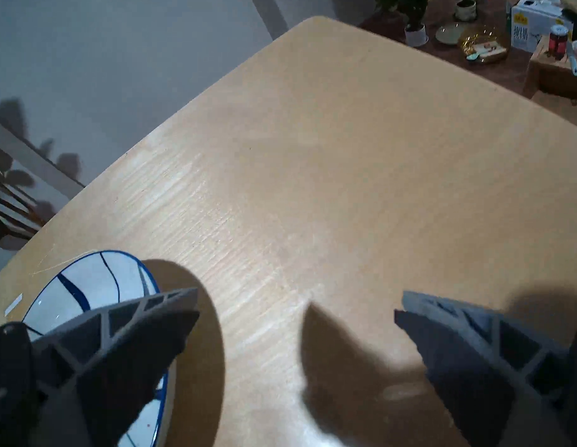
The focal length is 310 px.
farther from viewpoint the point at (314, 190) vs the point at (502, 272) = point at (314, 190)
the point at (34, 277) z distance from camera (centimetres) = 33.8
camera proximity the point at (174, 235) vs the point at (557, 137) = point at (557, 137)
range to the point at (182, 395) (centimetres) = 18.6
